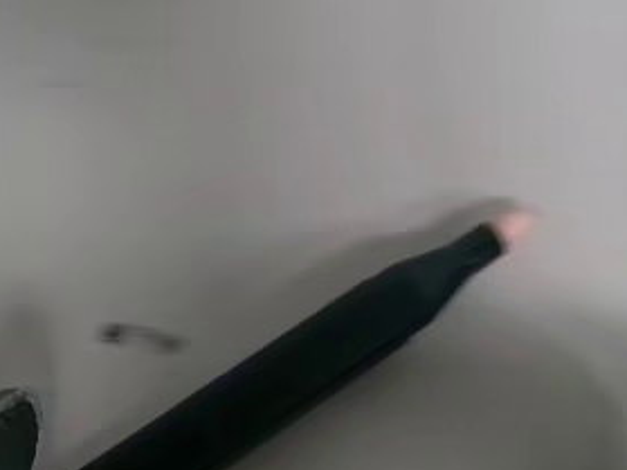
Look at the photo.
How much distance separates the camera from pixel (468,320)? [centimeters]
Around 11.0 centimeters.

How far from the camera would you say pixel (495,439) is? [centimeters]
Roughly 10.5 centimeters.

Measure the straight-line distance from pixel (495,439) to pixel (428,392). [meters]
Close to 0.010 meters.

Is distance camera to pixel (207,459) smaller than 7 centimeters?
no

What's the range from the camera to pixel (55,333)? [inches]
Looks like 4.3 inches.

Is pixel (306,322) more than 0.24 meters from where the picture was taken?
no

